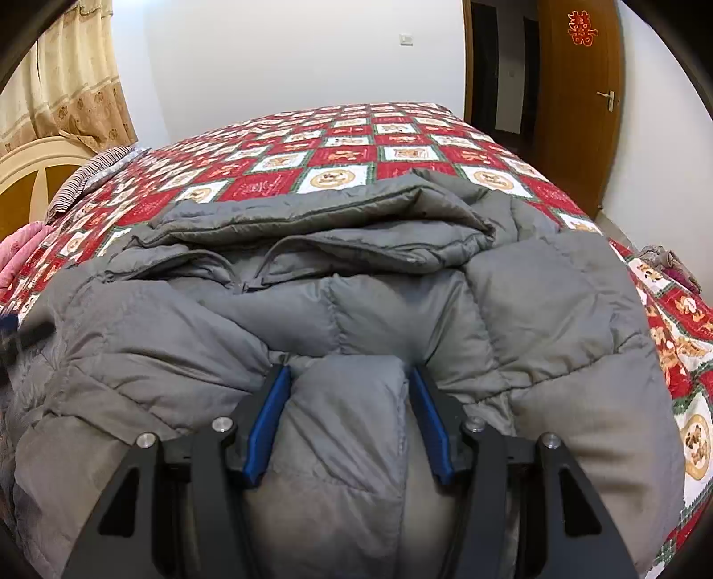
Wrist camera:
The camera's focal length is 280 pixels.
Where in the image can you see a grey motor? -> Not in view
Give the pixel coordinates of a red-and-white checked bedspread. -> (348, 156)
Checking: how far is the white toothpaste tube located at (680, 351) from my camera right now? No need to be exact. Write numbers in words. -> White toothpaste tube not found
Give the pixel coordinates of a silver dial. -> No silver dial in view
